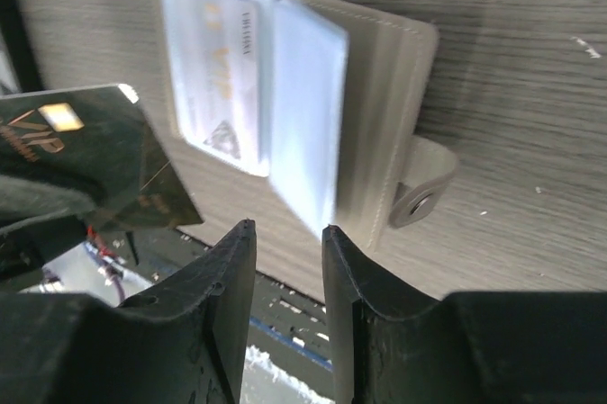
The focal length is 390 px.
Prompt: Which way is the black VIP credit card from the fingertips, left or right, and how far? Reply in plain English.
Response: About 7.2 cm left, I think.

Prompt: Would the hand remain short of the black VIP credit card following a 3 cm forward move along its axis?
Response: no

